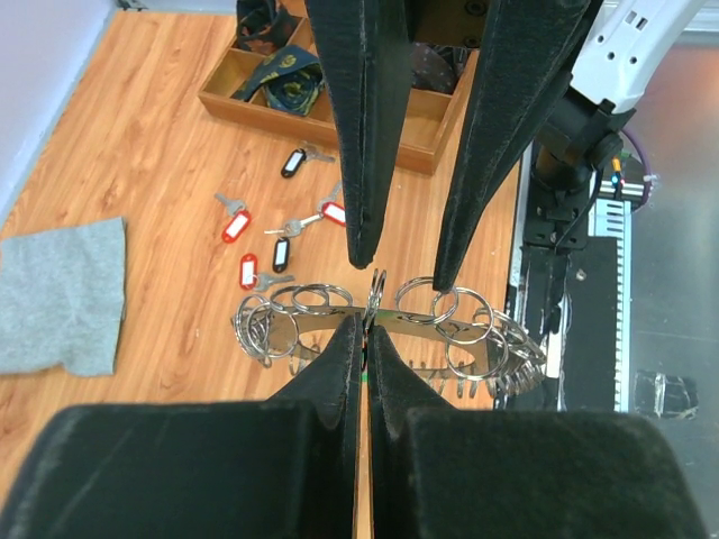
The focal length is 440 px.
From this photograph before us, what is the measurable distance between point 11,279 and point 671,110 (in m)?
0.887

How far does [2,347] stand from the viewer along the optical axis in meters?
0.526

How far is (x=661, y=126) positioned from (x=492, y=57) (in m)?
0.596

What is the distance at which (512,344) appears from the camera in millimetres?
164

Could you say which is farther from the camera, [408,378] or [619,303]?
[619,303]

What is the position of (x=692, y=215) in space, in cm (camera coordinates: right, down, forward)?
(38.0, -6.8, 50.5)

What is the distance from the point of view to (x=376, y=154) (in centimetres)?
11.2

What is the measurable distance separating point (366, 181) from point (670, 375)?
1.556 ft

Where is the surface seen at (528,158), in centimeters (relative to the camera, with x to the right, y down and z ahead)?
(20.6, -14.6, 55.6)

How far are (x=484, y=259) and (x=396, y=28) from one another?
0.432m

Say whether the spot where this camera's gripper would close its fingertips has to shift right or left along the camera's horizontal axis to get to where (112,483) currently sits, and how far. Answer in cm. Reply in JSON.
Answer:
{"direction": "left", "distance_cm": 1.7}

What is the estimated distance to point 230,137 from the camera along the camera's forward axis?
0.631m

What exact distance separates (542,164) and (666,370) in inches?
10.15

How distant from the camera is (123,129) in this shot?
2.177 ft

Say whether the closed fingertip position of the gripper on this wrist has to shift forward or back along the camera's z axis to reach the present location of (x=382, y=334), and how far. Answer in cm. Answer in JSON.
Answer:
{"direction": "back", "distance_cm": 2.6}

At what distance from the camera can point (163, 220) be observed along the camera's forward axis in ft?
1.952

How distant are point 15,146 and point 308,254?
500mm

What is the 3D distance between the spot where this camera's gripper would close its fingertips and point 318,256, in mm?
403

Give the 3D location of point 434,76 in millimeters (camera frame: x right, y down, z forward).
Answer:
(84, -244, 542)

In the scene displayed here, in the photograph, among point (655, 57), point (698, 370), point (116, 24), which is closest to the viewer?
point (655, 57)

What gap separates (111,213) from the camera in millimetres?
610

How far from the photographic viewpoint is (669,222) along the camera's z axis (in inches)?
19.87

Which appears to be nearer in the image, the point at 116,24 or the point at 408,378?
the point at 408,378

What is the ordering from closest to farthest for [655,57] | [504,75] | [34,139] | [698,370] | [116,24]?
[504,75], [655,57], [698,370], [34,139], [116,24]

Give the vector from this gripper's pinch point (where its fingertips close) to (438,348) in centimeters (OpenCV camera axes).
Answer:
(8.1, 6.5, 33.7)

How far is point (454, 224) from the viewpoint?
112 mm
